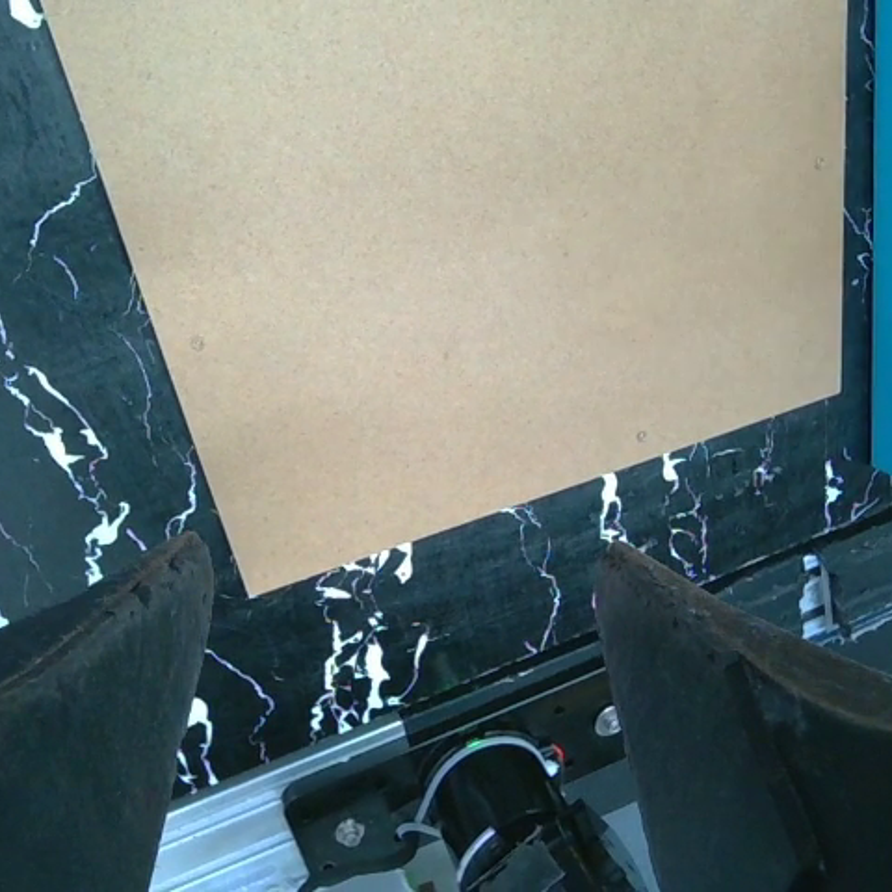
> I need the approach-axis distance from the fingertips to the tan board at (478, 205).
about 19.3 centimeters
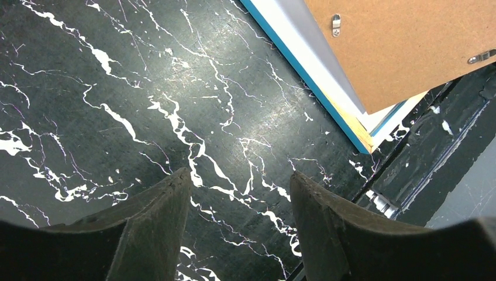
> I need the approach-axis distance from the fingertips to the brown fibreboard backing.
about 16.3 centimeters
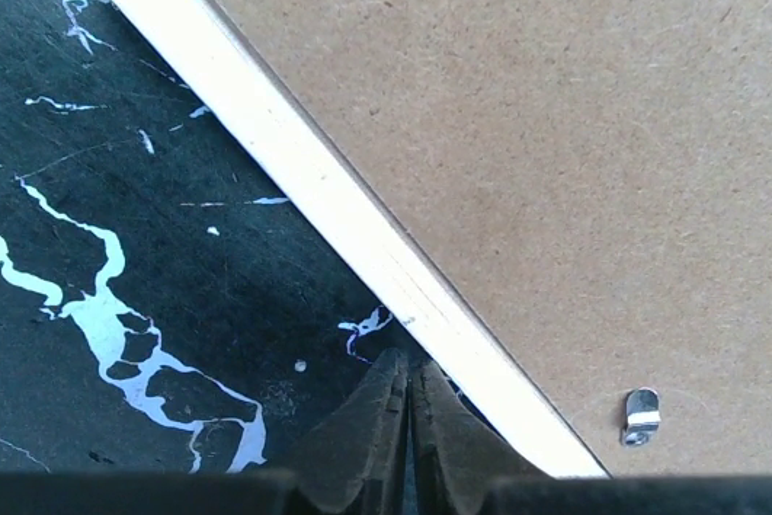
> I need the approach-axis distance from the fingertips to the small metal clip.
about 1.8 centimeters
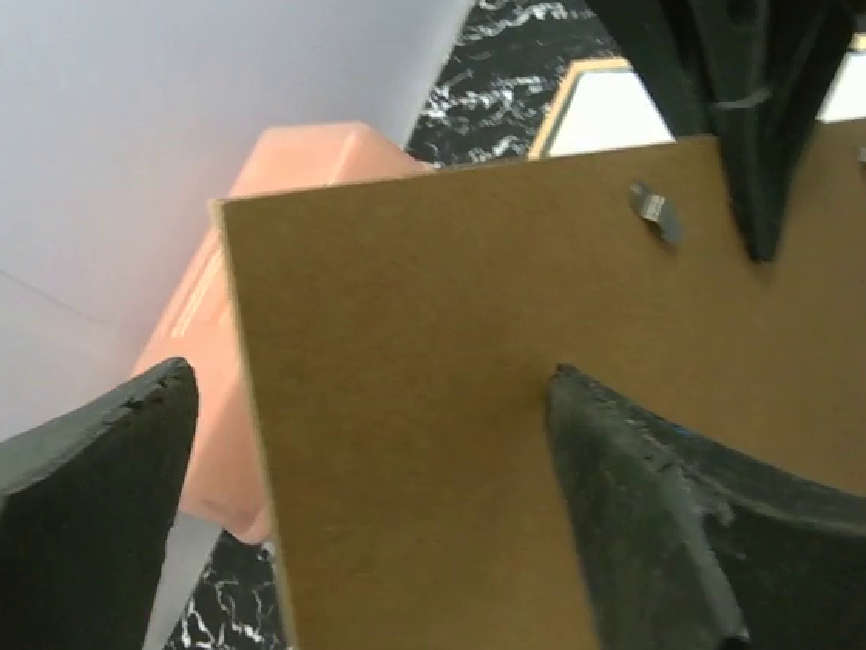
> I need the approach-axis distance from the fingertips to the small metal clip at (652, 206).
about 5.0 centimeters
